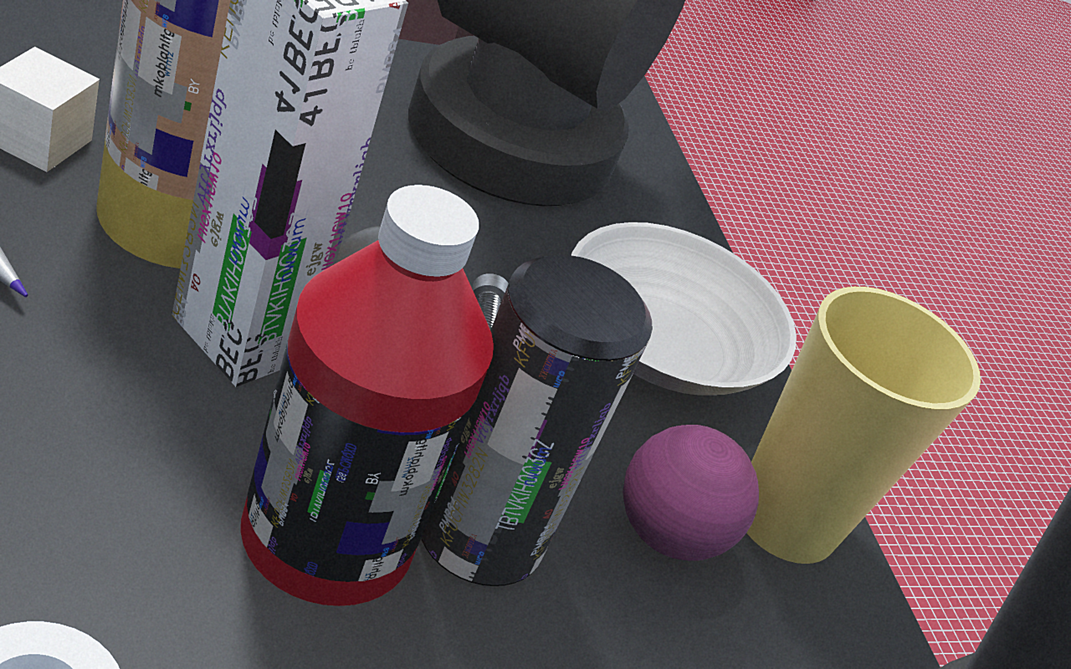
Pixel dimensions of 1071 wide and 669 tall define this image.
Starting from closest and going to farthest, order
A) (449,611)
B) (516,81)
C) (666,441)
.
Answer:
(449,611) < (666,441) < (516,81)

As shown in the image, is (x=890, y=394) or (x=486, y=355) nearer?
(x=486, y=355)

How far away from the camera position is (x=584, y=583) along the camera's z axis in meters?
0.56

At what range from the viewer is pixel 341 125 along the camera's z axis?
1.686ft

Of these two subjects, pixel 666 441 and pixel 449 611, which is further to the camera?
pixel 666 441

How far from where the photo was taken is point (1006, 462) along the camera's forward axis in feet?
6.81

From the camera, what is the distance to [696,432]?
56.7cm

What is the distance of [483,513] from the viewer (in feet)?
1.69

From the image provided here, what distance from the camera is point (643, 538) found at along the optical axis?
0.57m

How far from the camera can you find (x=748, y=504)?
560 millimetres

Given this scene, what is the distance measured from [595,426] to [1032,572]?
0.21m

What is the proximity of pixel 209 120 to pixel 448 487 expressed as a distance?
0.17 metres

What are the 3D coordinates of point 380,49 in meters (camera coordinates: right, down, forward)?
(-0.056, -0.104, 0.501)

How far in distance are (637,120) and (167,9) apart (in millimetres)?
372

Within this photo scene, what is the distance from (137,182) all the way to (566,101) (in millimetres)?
240

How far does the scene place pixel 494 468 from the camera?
1.640ft

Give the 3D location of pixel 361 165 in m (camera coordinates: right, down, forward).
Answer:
(-0.068, -0.066, 0.539)
